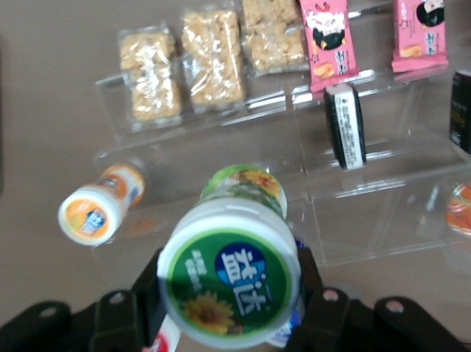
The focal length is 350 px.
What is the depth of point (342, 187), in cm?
48.2
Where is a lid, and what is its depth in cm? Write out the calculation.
Location: (230, 285)
Opposite edges: (168, 241), (297, 305)
Span in pixels = sqrt((297 - 168)^2 + (305 - 241)^2) = 144 px
Real span ≈ 5.4 cm
Distance = focal length * real span / span in pixels = 350 * 5.4 / 144 = 13.1 cm
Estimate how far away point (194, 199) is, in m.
0.500
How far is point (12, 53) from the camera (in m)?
0.464
